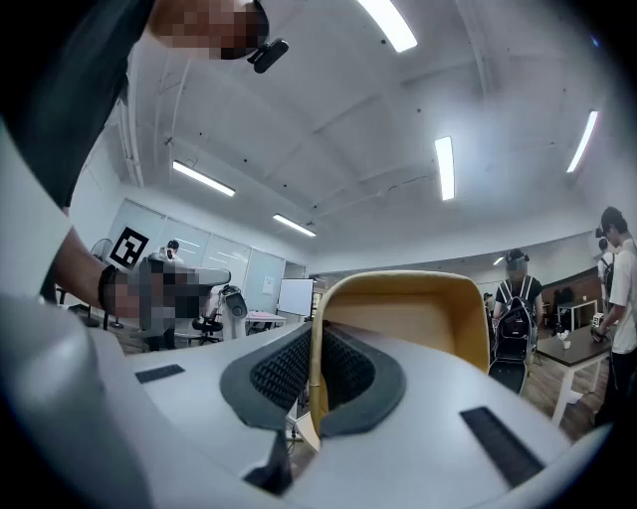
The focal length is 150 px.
how far away is the spot at [392, 226] from the camera in this shot
=> about 3.79 m
Can you see whether the spot at [330, 217] or the spot at [408, 128] is farther from the camera?
=> the spot at [330, 217]
If I'm looking through this camera, how far away is the spot at [271, 266]?
=> about 4.34 m
depth from camera for the spot at [239, 192]
=> about 3.58 m
Where along the depth axis is the spot at [398, 236], counting from the camera?
=> about 3.62 m
I'd like the distance from the camera to the spot at [291, 180].
=> about 3.34 m
In three-dimensional space, how far apart are the spot at [408, 128] and the spot at [392, 226]?
=> about 2.42 m
